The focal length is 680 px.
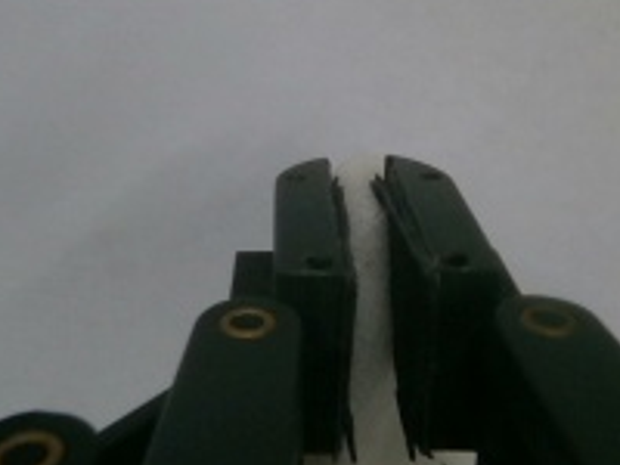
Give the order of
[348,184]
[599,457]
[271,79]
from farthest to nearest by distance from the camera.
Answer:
[271,79] → [348,184] → [599,457]

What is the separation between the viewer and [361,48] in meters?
0.152

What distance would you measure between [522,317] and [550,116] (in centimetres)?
9.5

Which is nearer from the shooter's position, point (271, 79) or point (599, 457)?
point (599, 457)

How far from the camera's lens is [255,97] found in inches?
5.71

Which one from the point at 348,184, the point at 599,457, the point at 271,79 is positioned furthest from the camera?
the point at 271,79

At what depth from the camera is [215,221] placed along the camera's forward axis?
135 millimetres

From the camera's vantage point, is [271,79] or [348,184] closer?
[348,184]

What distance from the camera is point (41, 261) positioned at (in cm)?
12.9

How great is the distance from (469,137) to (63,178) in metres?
0.087

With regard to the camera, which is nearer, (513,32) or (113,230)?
(113,230)

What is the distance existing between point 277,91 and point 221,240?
0.036m

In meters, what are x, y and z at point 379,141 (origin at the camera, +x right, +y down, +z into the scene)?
(0.015, -0.020, 0.145)

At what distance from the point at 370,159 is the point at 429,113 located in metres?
0.022

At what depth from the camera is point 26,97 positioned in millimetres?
139

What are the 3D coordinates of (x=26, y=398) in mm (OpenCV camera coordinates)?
(-50, 29, 120)

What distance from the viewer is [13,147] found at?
135mm

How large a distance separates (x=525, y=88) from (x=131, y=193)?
0.299ft

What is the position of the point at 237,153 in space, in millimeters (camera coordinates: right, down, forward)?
(-15, -17, 141)

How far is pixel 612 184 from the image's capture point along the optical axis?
0.148 m

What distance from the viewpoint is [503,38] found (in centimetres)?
15.7

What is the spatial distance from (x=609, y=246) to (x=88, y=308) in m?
0.106

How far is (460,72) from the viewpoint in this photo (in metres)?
0.153
